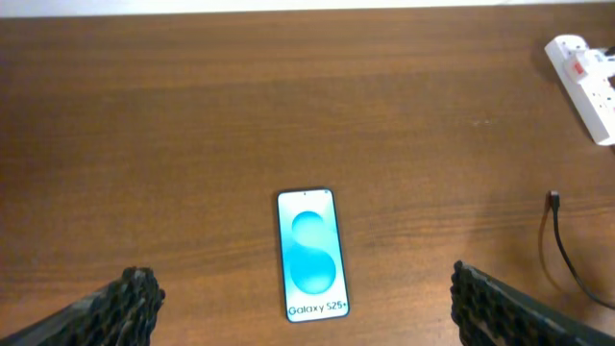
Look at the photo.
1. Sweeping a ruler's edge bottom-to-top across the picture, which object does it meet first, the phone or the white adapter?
The phone
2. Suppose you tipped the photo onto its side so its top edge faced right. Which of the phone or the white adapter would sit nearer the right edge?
The white adapter
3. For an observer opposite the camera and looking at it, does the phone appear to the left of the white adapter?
No
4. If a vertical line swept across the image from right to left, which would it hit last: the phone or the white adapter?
The phone
